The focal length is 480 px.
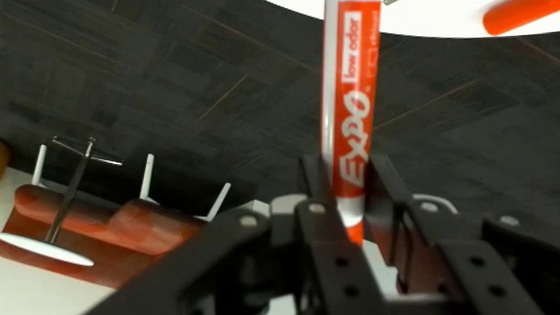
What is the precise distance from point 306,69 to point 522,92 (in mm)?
904

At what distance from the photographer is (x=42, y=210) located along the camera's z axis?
4942 millimetres

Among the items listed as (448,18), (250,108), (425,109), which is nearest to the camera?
(448,18)

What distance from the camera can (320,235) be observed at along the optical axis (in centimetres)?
11.5

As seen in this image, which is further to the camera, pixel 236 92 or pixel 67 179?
pixel 67 179

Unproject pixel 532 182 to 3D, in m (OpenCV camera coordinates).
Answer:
(1.467, 0.140, 2.900)

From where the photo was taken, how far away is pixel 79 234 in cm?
538.1

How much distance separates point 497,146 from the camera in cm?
254.6

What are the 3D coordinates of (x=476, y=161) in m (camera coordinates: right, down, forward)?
(1.110, 0.022, 2.805)

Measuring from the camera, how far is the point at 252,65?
7.462ft

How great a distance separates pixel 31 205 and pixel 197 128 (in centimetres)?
270.8

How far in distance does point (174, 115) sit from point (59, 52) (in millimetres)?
813

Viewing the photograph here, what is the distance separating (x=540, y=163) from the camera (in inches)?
104.13

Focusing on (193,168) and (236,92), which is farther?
(193,168)

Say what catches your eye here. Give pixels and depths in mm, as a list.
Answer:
- red Expo marker (356, 61): 151 mm

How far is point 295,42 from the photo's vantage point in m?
2.011

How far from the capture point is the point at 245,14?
1883mm

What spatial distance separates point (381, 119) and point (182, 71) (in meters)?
1.071
